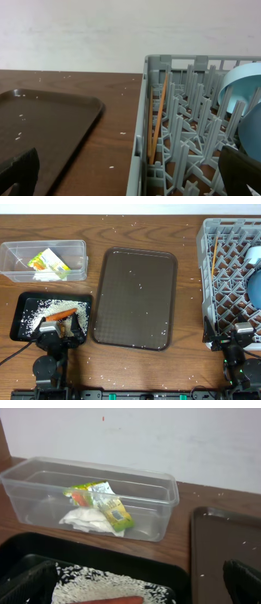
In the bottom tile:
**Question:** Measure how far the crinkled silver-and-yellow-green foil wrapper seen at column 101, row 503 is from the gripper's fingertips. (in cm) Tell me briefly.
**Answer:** About 22.0 centimetres.

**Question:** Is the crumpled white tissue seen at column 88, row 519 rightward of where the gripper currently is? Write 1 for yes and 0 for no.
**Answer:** 0

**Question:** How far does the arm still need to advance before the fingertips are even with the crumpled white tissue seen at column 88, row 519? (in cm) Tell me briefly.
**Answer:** Approximately 21.5 centimetres.

